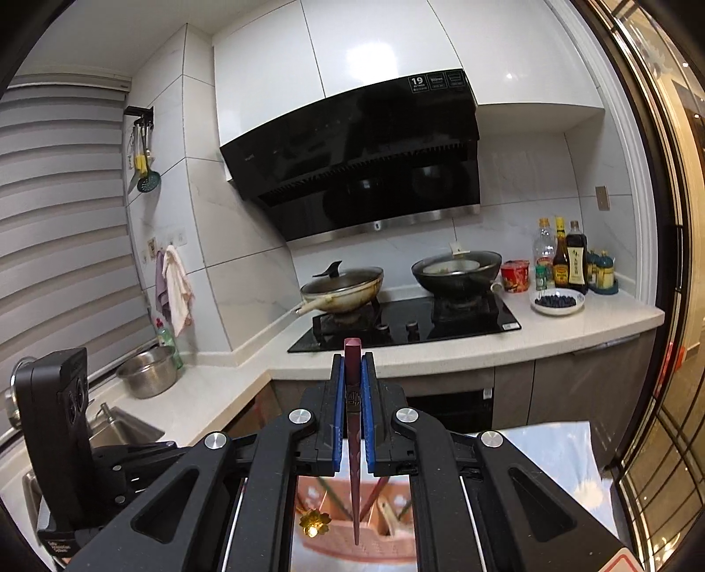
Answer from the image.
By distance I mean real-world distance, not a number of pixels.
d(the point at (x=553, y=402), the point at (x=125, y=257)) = 1673 mm
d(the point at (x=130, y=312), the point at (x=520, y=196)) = 1752 mm
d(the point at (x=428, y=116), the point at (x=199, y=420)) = 1075 mm
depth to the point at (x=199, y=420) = 570 mm
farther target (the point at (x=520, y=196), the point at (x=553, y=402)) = The point at (x=520, y=196)
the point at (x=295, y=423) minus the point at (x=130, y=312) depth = -793 mm
